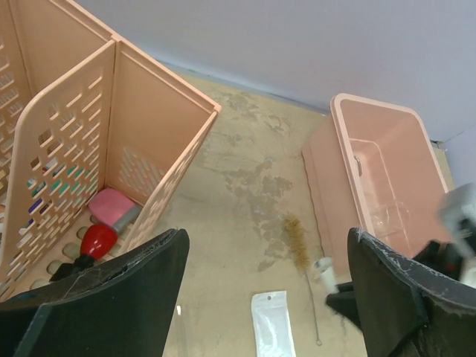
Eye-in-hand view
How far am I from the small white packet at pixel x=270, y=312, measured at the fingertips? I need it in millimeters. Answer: It's 358 mm.
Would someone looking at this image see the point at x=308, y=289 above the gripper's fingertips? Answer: No.
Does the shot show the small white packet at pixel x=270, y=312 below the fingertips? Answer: Yes.
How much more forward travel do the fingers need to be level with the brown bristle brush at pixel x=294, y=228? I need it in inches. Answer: 8.9 in more.
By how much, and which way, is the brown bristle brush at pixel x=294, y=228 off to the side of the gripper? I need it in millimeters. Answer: Just about 28 mm to the right.
